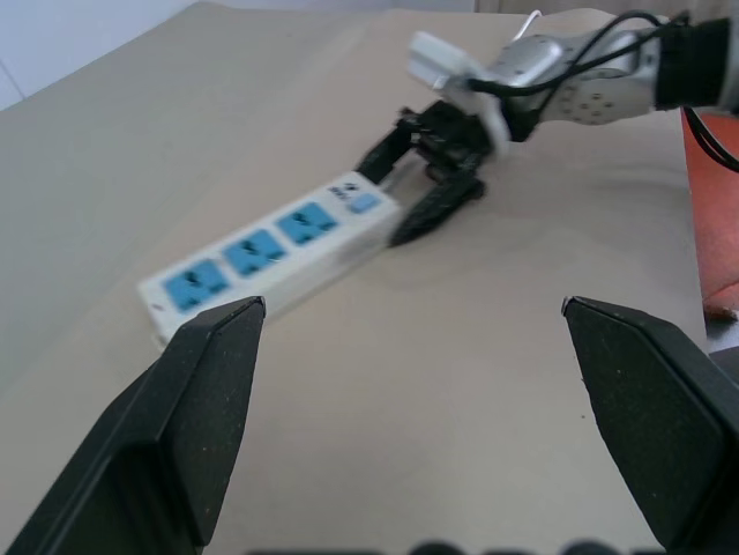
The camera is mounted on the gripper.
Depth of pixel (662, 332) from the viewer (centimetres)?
7.5 cm
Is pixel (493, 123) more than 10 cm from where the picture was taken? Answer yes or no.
Yes
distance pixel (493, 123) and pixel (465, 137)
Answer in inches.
0.9 in
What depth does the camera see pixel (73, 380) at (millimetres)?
283 mm
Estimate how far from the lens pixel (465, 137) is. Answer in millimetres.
346 mm
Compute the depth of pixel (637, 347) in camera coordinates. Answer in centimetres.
7.5 cm
